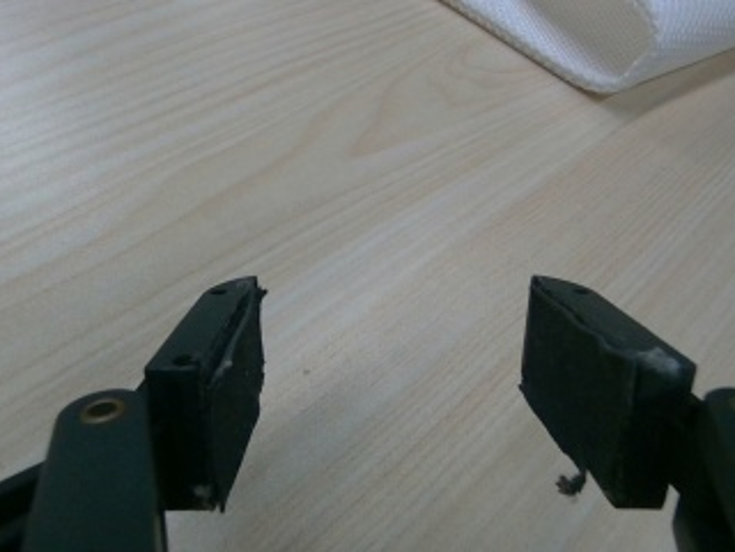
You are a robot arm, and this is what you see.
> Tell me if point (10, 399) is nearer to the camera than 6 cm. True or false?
false
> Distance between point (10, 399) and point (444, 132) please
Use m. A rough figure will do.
Estimated: 0.17 m.
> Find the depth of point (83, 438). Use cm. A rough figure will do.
It's 6 cm away.
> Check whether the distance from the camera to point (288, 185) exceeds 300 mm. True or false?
false
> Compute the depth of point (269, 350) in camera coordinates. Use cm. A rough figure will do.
It's 14 cm away.
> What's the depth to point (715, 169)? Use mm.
I'd estimate 220 mm.
